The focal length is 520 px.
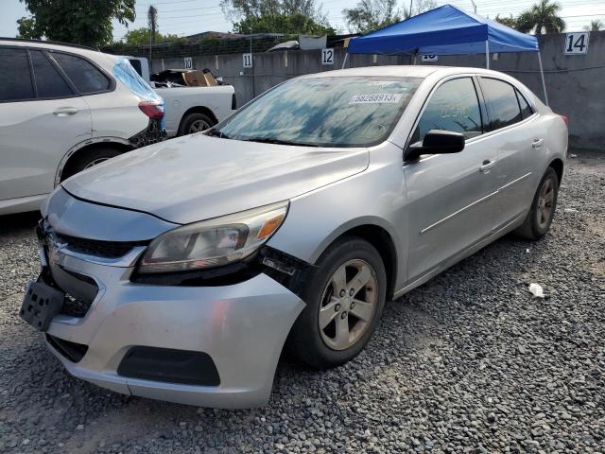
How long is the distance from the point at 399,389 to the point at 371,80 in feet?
6.49

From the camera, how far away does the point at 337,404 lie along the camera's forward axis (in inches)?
96.4

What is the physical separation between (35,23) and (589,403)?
79.0 feet

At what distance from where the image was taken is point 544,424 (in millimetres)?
2332

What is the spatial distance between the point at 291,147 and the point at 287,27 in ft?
135

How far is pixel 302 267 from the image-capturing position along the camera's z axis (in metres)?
2.26

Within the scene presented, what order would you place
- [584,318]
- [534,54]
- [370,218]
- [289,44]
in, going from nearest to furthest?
[370,218]
[584,318]
[534,54]
[289,44]

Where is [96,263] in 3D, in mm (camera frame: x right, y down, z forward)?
(-857, 152, 2164)

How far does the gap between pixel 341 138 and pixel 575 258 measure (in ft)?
8.38

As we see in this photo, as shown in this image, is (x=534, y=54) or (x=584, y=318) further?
(x=534, y=54)

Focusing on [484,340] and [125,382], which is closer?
[125,382]

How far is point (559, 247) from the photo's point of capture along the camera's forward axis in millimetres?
4590

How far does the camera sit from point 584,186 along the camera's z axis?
7086 millimetres

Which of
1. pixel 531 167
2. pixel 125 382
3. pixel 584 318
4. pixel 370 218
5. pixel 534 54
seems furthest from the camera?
pixel 534 54

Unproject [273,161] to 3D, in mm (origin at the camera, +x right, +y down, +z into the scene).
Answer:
(-151, -343, 2711)

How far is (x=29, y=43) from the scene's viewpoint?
15.8 ft

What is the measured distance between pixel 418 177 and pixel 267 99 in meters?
1.41

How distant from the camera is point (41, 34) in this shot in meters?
21.3

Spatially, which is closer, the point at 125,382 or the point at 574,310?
the point at 125,382

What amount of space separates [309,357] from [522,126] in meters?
2.75

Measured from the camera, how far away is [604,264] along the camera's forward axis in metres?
4.20

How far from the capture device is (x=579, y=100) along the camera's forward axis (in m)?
10.5

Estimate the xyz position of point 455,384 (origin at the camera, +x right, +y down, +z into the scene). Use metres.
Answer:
(0.77, 0.80, 2.62)
